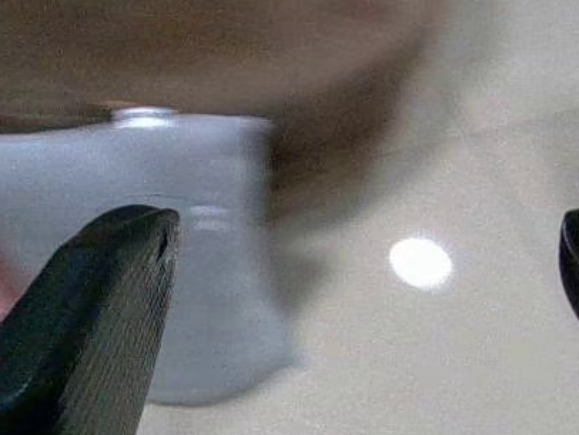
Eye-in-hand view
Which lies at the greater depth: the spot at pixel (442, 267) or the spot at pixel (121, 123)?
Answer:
The spot at pixel (442, 267).
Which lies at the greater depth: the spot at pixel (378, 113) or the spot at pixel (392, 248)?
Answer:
The spot at pixel (392, 248).
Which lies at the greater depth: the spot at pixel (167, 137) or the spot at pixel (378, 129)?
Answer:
The spot at pixel (378, 129).
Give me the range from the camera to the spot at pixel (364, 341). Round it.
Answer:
About 32 in.
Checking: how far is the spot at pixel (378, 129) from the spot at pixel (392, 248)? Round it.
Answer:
About 8 in.
